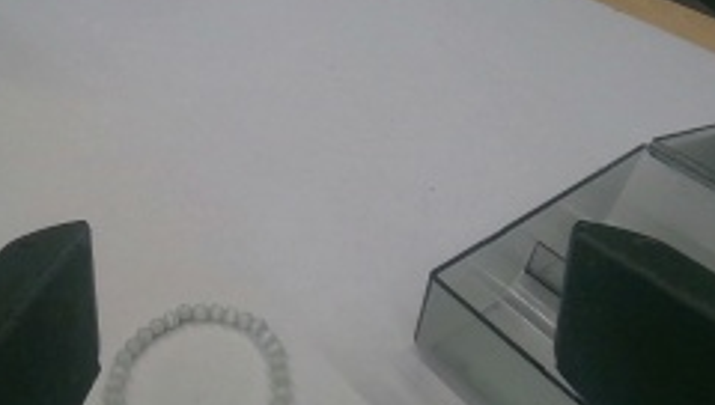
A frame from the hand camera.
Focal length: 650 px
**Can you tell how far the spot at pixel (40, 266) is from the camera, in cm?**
7.6 centimeters.

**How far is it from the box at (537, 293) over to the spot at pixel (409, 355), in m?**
0.056 meters.

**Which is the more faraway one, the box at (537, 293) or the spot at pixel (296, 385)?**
The box at (537, 293).

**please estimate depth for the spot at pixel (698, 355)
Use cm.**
7.8 centimeters.

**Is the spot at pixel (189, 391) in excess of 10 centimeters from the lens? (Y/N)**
Y.

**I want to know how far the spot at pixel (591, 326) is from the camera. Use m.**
0.095 meters.

